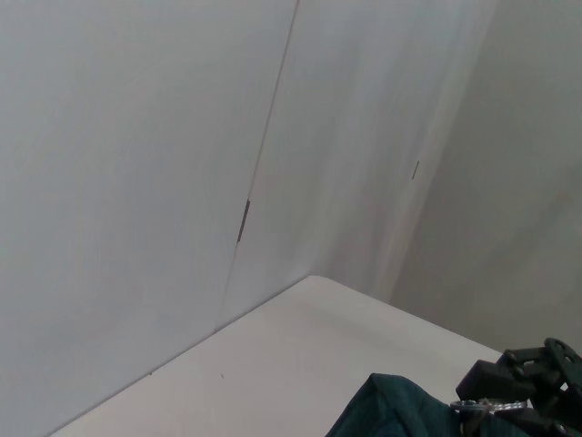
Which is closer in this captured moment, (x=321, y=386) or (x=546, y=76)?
(x=321, y=386)

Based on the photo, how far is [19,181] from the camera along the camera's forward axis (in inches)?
10.67

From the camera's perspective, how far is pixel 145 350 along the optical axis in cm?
45.5

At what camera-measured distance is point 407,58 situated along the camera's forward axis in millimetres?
803

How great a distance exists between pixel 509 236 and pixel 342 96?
1.034 meters

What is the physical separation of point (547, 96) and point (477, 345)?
89.1 centimetres

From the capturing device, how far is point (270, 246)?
604 millimetres

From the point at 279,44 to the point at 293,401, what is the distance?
1.040ft

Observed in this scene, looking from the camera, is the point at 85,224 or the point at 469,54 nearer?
the point at 85,224

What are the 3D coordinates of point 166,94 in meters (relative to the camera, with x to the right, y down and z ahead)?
(-0.073, -0.079, 0.345)

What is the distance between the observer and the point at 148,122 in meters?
0.340

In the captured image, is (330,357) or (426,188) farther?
(426,188)

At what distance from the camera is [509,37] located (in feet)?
4.640

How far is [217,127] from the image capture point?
1.351ft

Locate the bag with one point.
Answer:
[382,415]

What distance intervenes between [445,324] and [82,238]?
1.429 meters

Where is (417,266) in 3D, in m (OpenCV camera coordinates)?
(0.384, 0.131, 1.605)

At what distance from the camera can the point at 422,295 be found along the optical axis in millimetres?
1614
